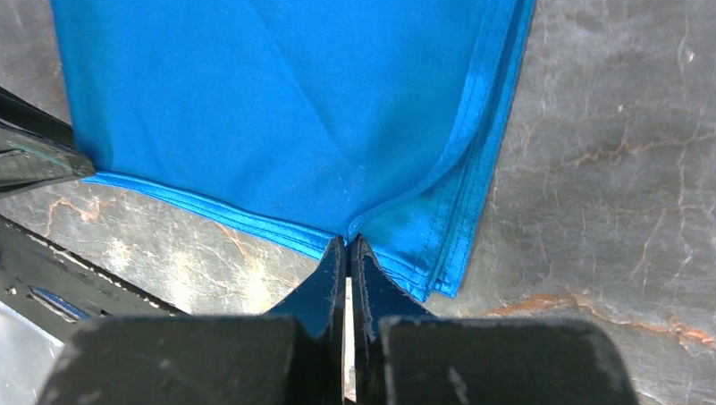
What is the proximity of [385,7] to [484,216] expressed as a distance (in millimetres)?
91

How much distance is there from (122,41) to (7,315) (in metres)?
0.41

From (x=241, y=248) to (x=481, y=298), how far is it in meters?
0.14

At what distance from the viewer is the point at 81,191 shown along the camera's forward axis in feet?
0.94

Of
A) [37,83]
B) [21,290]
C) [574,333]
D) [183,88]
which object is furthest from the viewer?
[21,290]

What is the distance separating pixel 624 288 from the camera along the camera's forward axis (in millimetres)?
145

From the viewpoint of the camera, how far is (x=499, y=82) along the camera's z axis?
138 mm

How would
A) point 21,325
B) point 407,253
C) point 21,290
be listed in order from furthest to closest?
point 21,325
point 21,290
point 407,253

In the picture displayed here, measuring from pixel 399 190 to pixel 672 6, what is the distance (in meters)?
0.11

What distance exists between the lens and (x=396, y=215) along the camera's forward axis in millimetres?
175

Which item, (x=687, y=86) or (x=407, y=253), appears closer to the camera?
(x=687, y=86)

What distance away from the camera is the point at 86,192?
0.931 ft

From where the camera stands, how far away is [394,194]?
0.563ft

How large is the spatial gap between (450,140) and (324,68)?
62 millimetres

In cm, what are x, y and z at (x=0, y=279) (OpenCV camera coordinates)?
(-37.2, 8.0, 39.6)

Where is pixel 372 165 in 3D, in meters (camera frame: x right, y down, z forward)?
(0.006, -0.016, 0.172)

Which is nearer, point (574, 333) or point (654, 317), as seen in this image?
point (574, 333)

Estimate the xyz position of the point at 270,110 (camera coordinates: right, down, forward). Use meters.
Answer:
(-0.042, -0.044, 0.185)

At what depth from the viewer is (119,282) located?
0.31m

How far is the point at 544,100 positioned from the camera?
136 millimetres

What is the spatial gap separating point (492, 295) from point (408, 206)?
0.05 meters

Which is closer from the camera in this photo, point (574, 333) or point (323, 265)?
point (574, 333)

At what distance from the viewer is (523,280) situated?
0.16 meters
